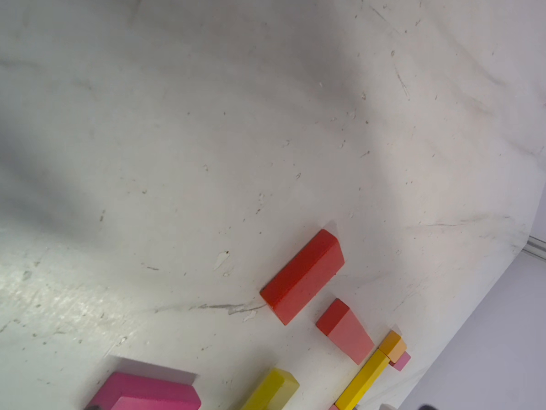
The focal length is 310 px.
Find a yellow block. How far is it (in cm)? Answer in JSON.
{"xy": [373, 367], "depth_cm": 40.2}
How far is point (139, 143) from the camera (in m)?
0.115
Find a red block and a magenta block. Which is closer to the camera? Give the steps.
Red block: pixel (318, 262), depth ≈ 20.0 cm
Magenta block: pixel (150, 407), depth ≈ 16.5 cm
Comparison: 16.5 < 20.0
Closer: magenta block
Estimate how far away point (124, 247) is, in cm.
13.1
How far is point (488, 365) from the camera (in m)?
0.732
